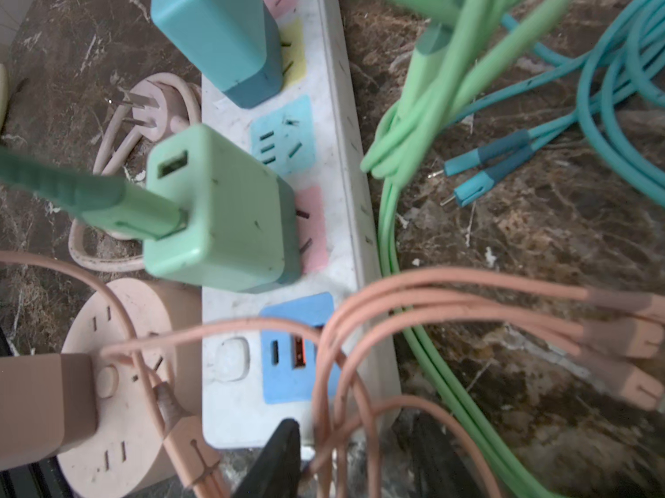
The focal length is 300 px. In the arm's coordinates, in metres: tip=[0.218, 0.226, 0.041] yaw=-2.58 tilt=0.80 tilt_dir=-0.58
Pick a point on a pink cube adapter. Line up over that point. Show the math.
Pink cube adapter: pixel (11, 408)
Spot straight below the gripper: (353, 430)
Error right in the image ≈ -0.146 m
Error up in the image ≈ 0.000 m
Image right, in the arm's axes = (cos(yaw), sin(yaw)) = (cos(-2.58), sin(-2.58)) = (-0.846, -0.533)
Image up, in the arm's axes = (-sin(yaw), cos(yaw)) = (0.533, -0.846)
Move = error right × image right + error up × image up = -0.146 × (-0.846, -0.533) + 0.000 × (0.533, -0.846) = (0.124, 0.078) m
New position = tip + move = (0.218, 0.226) + (0.124, 0.078) = (0.342, 0.304) m
Distance to move = √(0.124² + 0.078²) = 0.146 m
Already lined up (within 0.02 m)? 0.146 ≥ 0.02, so no
